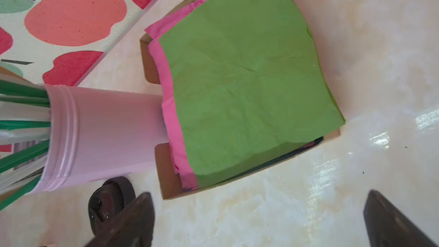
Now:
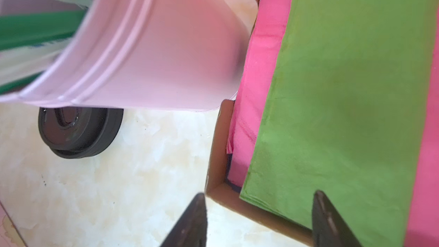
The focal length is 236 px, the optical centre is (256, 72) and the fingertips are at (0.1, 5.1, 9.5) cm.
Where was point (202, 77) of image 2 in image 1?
[137, 139]
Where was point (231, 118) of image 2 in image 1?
[170, 153]
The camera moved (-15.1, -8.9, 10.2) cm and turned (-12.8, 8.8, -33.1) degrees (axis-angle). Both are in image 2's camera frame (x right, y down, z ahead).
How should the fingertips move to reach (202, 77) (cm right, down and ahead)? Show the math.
Same point in image 1: (137, 139)
Lens distortion: small
Without the rotation = (137, 139) rotated by (12.8, -8.8, 33.1) degrees = (85, -2)
Disparity in x = 85 - 202 = -117 px
Pixels from centre = 85 - 256 = -171 px
Depth = (focal length * move right - pixels from centre * move ahead) / disparity = (236 * (-15.1) - (-171) * 10.2) / (-117) = (-3563.6 - (-1744.2)) / (-117) = -1819.4 / (-117) = 15.6 cm
Right of the camera = (x - centre x) * depth / focal length = (202 - 256) * 15.6 / 236 = -3.6 cm
Down from the camera = (y - centre y) * depth / focal length = (77 - 72) * 15.6 / 236 = 0.3 cm
Offset = (right, down, depth) - fingertips = (-3.6, 0.3, 15.6) - (0.1, 5.1, 9.5) = (-3.7, -4.8, 6.1) cm
Between the fingers? no
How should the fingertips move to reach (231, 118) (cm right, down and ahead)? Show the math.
Same point in image 1: (170, 153)
Lens distortion: small
Without the rotation = (170, 153) rotated by (12.8, -8.8, 33.1) degrees = (113, 32)
Disparity in x = 113 - 231 = -118 px
Pixels from centre = 113 - 256 = -143 px
Depth = (focal length * move right - pixels from centre * move ahead) / disparity = (236 * (-15.1) - (-143) * 10.2) / (-118) = (-3563.6 - (-1458.6)) / (-118) = -2105 / (-118) = 17.8 cm
Right of the camera ≈ -1.9 cm
Down from the camera ≈ 3.3 cm
Offset = (right, down, depth) - fingertips = (-1.9, 3.3, 17.8) - (0.1, 5.1, 9.5) = (-2.0, -1.8, 8.3) cm
Between the fingers? no
